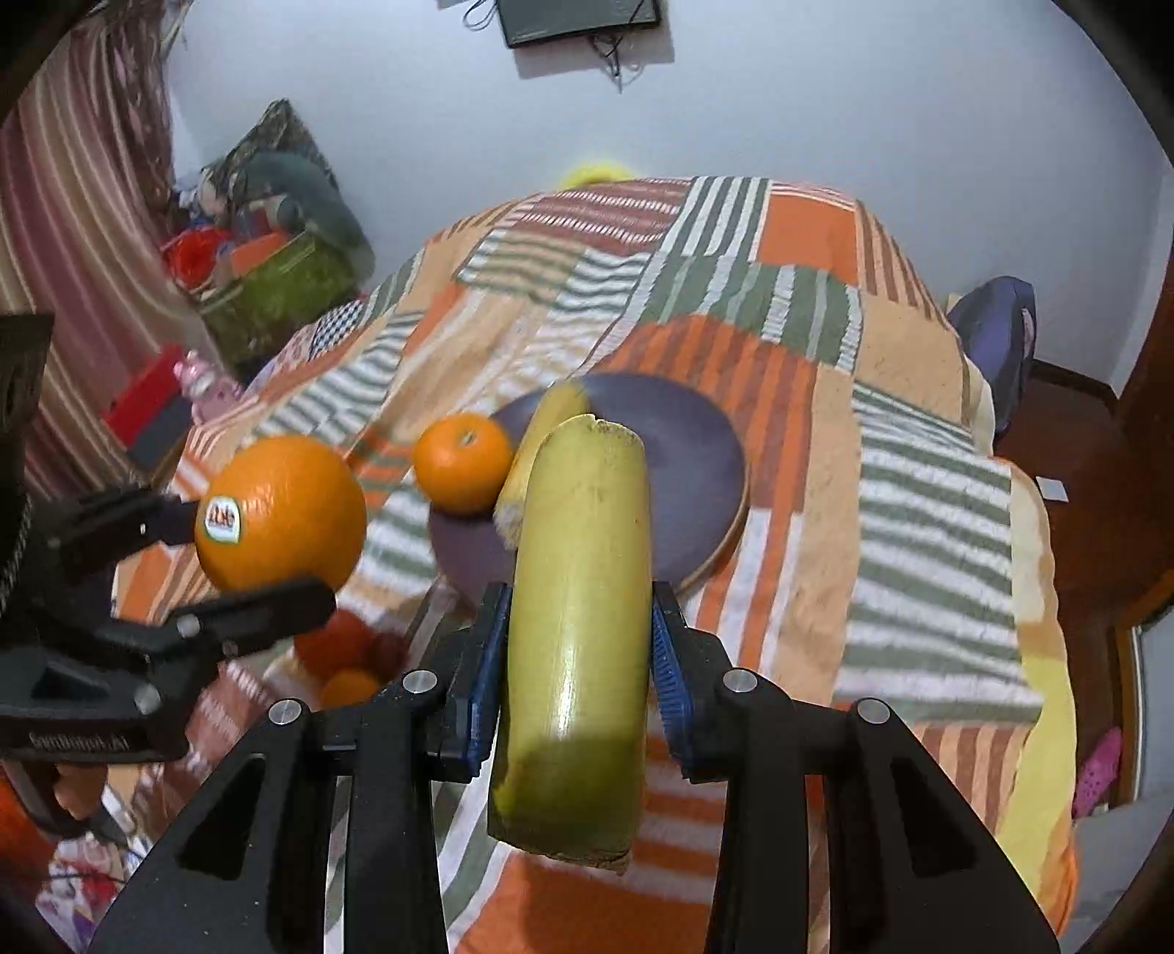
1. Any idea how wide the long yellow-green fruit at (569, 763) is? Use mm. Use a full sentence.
A gripper closing on the long yellow-green fruit at (569, 763) needs an opening of about 31 mm.
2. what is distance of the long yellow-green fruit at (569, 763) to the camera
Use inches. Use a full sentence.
Seen from the camera, the long yellow-green fruit at (569, 763) lies at a depth of 3.0 in.
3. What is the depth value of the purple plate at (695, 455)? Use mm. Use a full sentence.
From the lens, the purple plate at (695, 455) is about 258 mm away.
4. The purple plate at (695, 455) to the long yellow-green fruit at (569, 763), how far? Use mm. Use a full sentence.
The estimated distance from the long yellow-green fruit at (569, 763) to the purple plate at (695, 455) is 209 mm.
